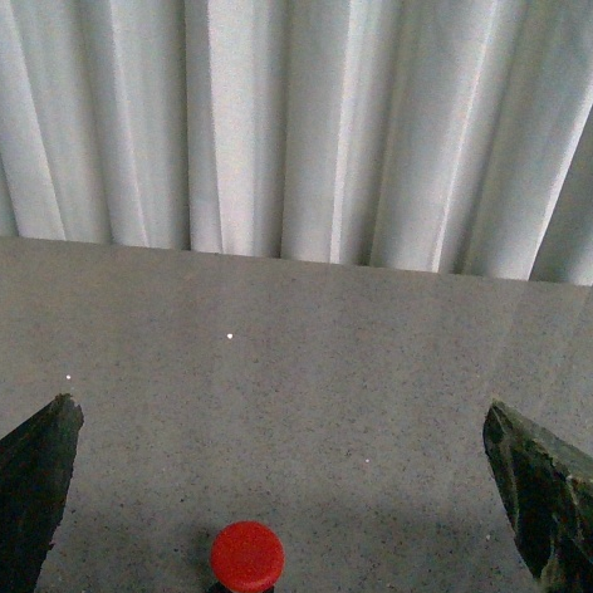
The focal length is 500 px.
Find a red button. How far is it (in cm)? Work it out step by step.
Pixel: (246, 558)
Endpoints: (210, 558), (283, 558)
Apparent size = 283 - 210 = 73 px
Real size ≈ 3.7 cm
Depth = focal length * real size / apparent size = 500 * 3.7 / 73 = 25.3 cm
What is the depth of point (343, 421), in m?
0.43
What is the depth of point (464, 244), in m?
0.67
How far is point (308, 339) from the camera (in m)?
0.54
